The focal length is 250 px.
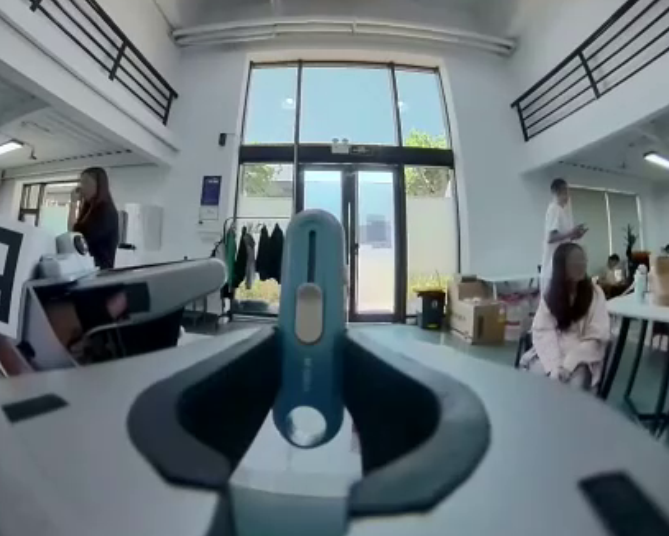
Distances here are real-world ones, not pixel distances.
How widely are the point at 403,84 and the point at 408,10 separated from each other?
1451 millimetres

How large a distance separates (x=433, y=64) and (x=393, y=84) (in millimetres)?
895

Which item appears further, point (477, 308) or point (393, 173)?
point (393, 173)

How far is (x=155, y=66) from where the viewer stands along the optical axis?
2338 millimetres

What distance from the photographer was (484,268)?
3.507 metres

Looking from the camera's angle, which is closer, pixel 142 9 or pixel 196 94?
pixel 142 9

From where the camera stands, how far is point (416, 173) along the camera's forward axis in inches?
142.41

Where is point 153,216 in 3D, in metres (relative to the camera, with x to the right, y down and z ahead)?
(-2.627, -0.651, 3.036)

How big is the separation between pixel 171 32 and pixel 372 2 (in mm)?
3561

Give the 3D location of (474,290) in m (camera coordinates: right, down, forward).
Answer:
(1.888, 0.355, 3.218)

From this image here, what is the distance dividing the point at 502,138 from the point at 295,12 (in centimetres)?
412.2

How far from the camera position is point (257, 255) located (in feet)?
10.266

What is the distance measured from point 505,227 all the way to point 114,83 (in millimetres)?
5758

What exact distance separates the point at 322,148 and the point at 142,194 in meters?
2.957

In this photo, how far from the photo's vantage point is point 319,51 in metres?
3.065

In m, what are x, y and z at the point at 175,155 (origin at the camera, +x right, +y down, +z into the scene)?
(-2.451, -1.634, 3.084)

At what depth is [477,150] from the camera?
130.50 inches

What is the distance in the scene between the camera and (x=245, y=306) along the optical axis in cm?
362.6

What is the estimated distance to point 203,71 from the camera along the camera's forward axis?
9.667 feet

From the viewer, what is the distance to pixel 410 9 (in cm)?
282.4

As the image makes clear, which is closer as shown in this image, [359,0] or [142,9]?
[142,9]
